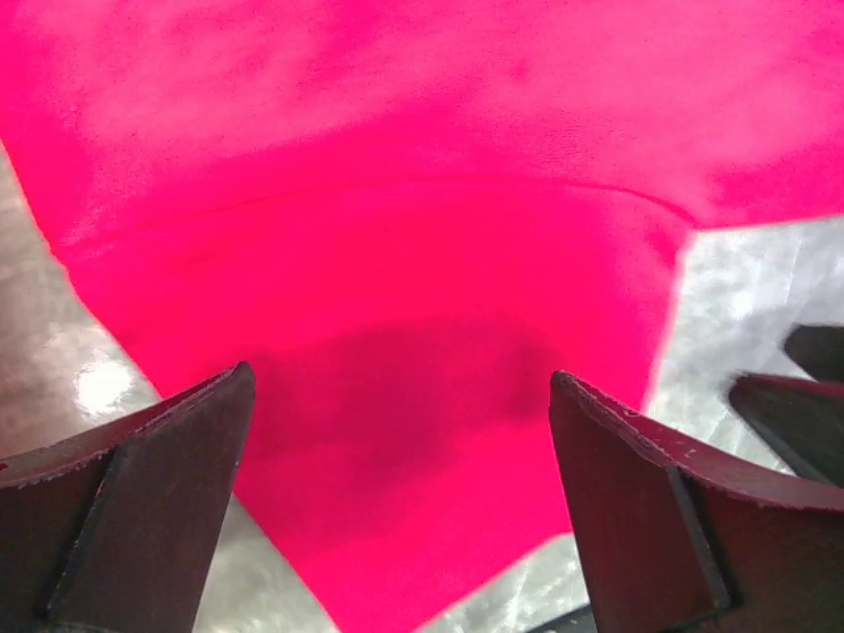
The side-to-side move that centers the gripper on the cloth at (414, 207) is 3 millimetres to the right.
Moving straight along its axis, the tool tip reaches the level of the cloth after 55 millimetres.
